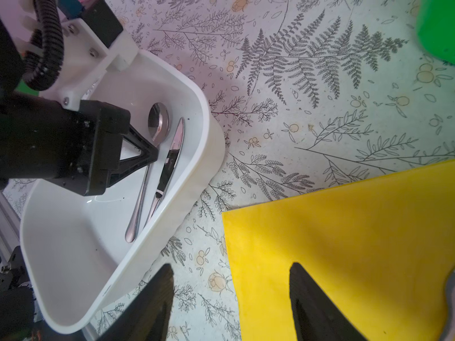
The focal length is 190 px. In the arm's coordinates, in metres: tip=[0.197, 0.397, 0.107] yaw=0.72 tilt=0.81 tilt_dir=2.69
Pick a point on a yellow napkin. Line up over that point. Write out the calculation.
Yellow napkin: at (379, 237)
Going straight down, the gripper lands at: (265, 250)
Offset right in the image ≈ 0.087 m
Offset up in the image ≈ 0.011 m
Image right, in the arm's axes = (cos(yaw), sin(yaw)) = (cos(0.72), sin(0.72)) = (0.752, 0.659)
Image up, in the arm's axes = (-sin(yaw), cos(yaw)) = (-0.659, 0.752)
Move = offset right * image right + offset up * image up = 0.087 * (0.752, 0.659) + 0.011 * (-0.659, 0.752) = (0.058, 0.066) m
Goal = tip + move = (0.197, 0.397) + (0.058, 0.066) = (0.255, 0.463) m
Length of the move = sqrt(0.058^2 + 0.066^2) = 0.088 m
Lined up before moving (within 0.02 m)? 0.088 >= 0.02, so no
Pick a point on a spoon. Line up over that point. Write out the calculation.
Spoon: at (159, 116)
Going straight down, the gripper lands at: (265, 250)
Offset right in the image ≈ -0.125 m
Offset up in the image ≈ 0.144 m
Image right, in the arm's axes = (cos(yaw), sin(yaw)) = (cos(0.72), sin(0.72)) = (0.752, 0.659)
Image up, in the arm's axes = (-sin(yaw), cos(yaw)) = (-0.659, 0.752)
Move = offset right * image right + offset up * image up = -0.125 * (0.752, 0.659) + 0.144 * (-0.659, 0.752) = (-0.189, 0.026) m
Goal = tip + move = (0.197, 0.397) + (-0.189, 0.026) = (0.008, 0.423) m
Length of the move = sqrt((-0.189)^2 + 0.026^2) = 0.191 m
Lined up before moving (within 0.02 m)? 0.191 >= 0.02, so no
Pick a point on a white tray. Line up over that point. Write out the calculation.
White tray: at (85, 266)
Going straight down, the gripper lands at: (265, 250)
Offset right in the image ≈ -0.212 m
Offset up in the image ≈ -0.024 m
Image right, in the arm's axes = (cos(yaw), sin(yaw)) = (cos(0.72), sin(0.72)) = (0.752, 0.659)
Image up, in the arm's axes = (-sin(yaw), cos(yaw)) = (-0.659, 0.752)
Move = offset right * image right + offset up * image up = -0.212 * (0.752, 0.659) + (-0.024) * (-0.659, 0.752) = (-0.144, -0.158) m
Goal = tip + move = (0.197, 0.397) + (-0.144, -0.158) = (0.053, 0.239) m
Length of the move = sqrt((-0.144)^2 + (-0.158)^2) = 0.214 m
Lined up before moving (within 0.02 m)? 0.214 >= 0.02, so no
